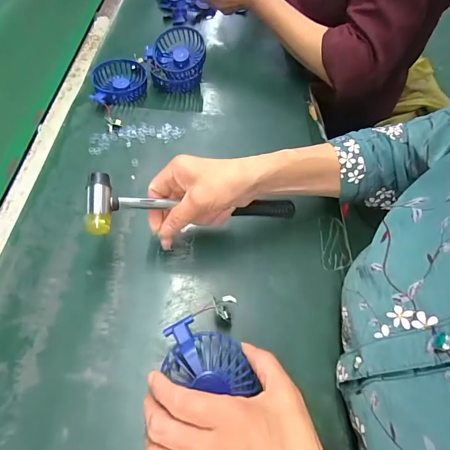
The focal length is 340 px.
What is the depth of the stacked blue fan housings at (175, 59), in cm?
58.5
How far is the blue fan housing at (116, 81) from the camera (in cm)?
56.6
